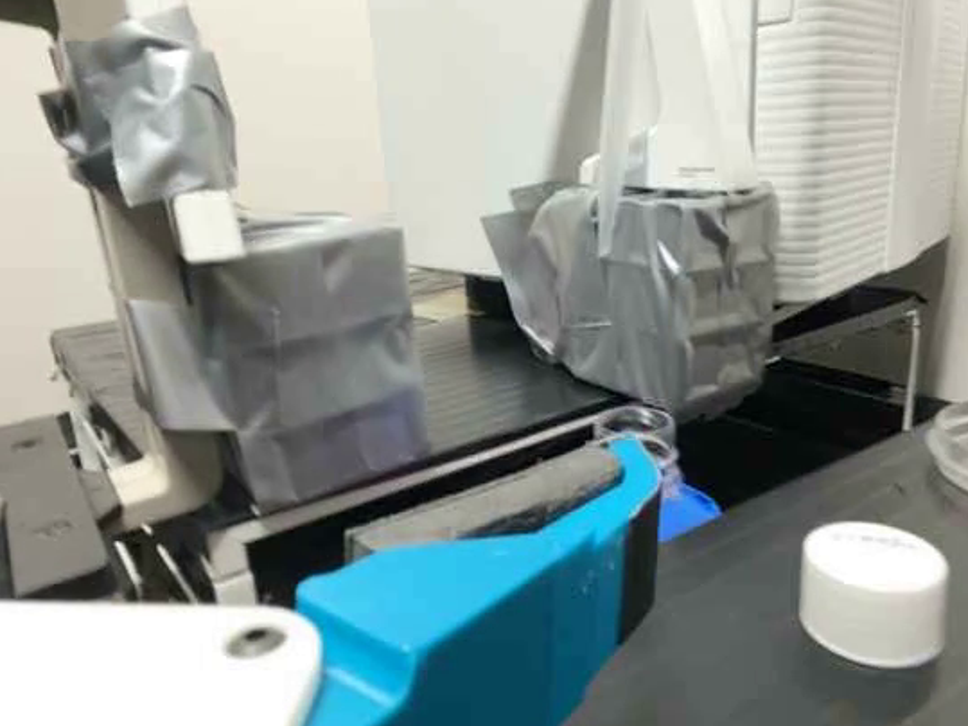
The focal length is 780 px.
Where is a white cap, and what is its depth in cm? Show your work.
Pixel: (871, 601)
Endpoints: (869, 664), (877, 524)
Size in the image = sqrt((877 - 869)**2 + (664 - 524)**2) = 140 px
Physical size ~ 4.3 cm
Distance from the camera = focal length * physical size / size in the image = 780 * 4.3 / 140 = 24.0 cm
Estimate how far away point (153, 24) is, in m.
0.285
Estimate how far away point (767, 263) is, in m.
0.454
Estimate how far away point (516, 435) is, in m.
0.426
